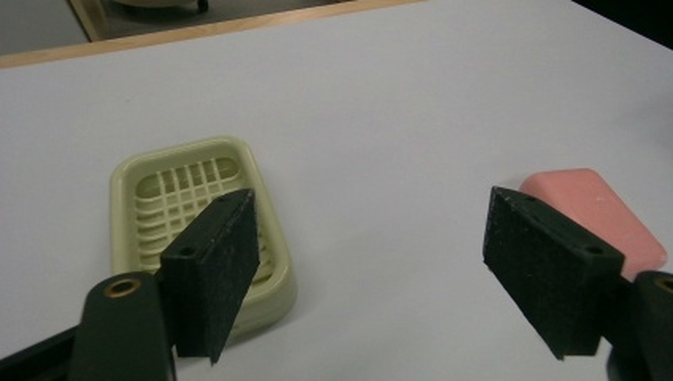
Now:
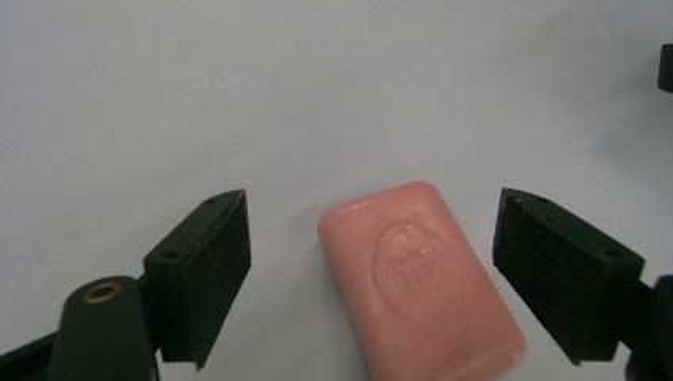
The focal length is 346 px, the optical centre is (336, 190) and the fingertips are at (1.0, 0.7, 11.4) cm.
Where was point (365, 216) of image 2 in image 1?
[557, 179]
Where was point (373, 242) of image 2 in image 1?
[566, 192]
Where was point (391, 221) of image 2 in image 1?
[572, 185]
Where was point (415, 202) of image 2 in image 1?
[584, 178]
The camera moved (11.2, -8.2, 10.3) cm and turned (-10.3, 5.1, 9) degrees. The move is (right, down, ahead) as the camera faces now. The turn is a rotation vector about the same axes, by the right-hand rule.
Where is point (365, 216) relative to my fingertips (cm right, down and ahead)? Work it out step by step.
In image 1: (557, 179)
Lens distortion: small
With the camera's turn undone = (557, 179) rotated by (10.3, -5.1, -9) degrees = (513, 86)
Shift in x = 513 - 365 = 148 px
Pixels from centre = 513 - 336 = 177 px
Depth = (focal length * move right - pixels from centre * move ahead) / shift = (346 * 11.2 - 177 * 10.3) / 148 = (3875.2 - 1823.1) / 148 = 2052.1 / 148 = 13.9 cm
Right of the camera = (x - centre x) * depth / focal length = (365 - 336) * 13.9 / 346 = 1.2 cm
Down from the camera = (y - centre y) * depth / focal length = (216 - 190) * 13.9 / 346 = 1.0 cm
Offset = (right, down, depth) - fingertips = (1.2, 1.0, 13.9) - (1.0, 0.7, 11.4) = (0.2, 0.3, 2.5) cm
Between the fingers? no
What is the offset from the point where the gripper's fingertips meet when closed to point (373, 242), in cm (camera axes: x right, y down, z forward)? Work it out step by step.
In image 1: (566, 192)
Lens distortion: small
With the camera's turn undone = (566, 192) rotated by (10.3, -5.1, -9) degrees = (522, 98)
Shift in x = 522 - 373 = 149 px
Pixels from centre = 522 - 336 = 186 px
Depth = (focal length * move right - pixels from centre * move ahead) / shift = (346 * 11.2 - 186 * 10.3) / 149 = (3875.2 - 1915.8) / 149 = 1959.4 / 149 = 13.2 cm
Right of the camera = (x - centre x) * depth / focal length = (373 - 336) * 13.2 / 346 = 1.4 cm
Down from the camera = (y - centre y) * depth / focal length = (242 - 190) * 13.2 / 346 = 2.0 cm
Offset = (right, down, depth) - fingertips = (1.4, 2.0, 13.2) - (1.0, 0.7, 11.4) = (0.4, 1.3, 1.8) cm
Between the fingers? maybe
